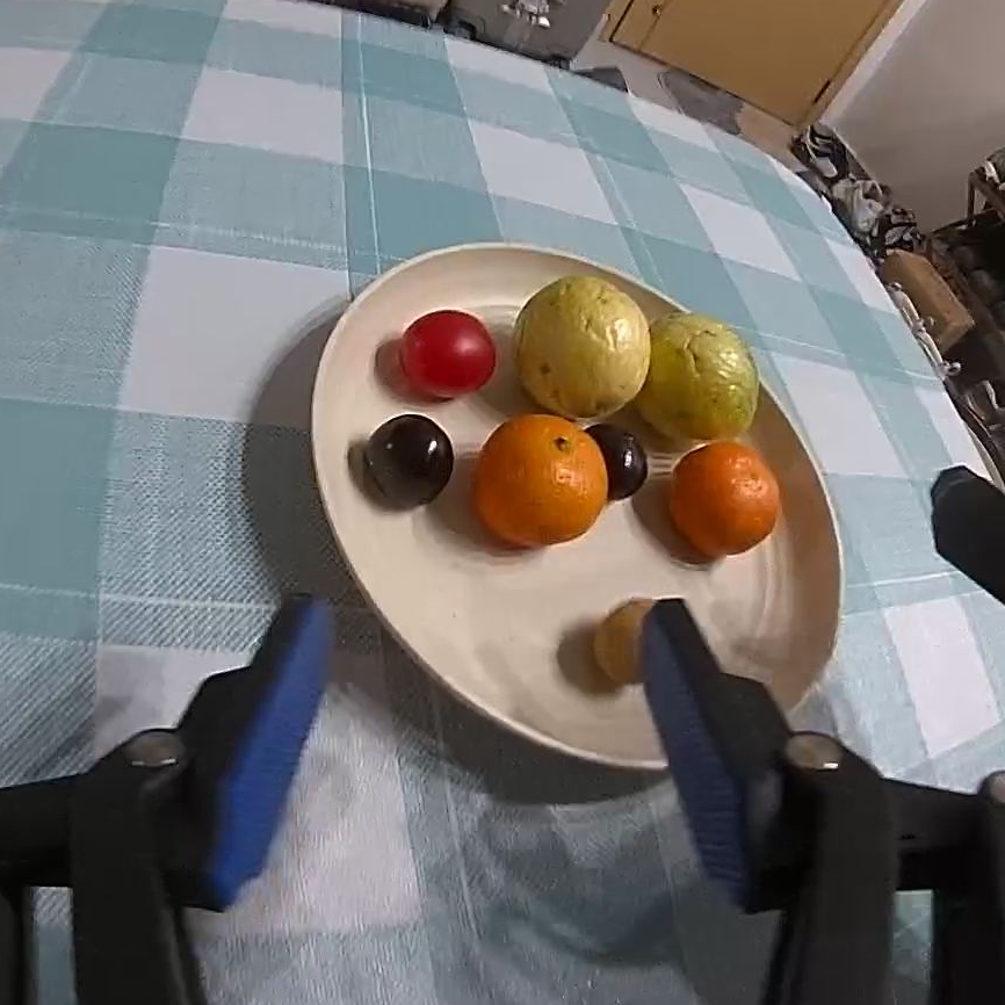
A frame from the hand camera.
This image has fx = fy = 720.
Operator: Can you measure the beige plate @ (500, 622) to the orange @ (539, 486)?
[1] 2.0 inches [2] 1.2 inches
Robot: 1
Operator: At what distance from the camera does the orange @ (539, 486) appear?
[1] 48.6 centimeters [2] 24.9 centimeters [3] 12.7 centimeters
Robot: 2
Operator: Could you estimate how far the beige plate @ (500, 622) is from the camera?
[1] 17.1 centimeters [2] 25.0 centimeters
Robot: 2
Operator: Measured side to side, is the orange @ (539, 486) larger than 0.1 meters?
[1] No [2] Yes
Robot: 1
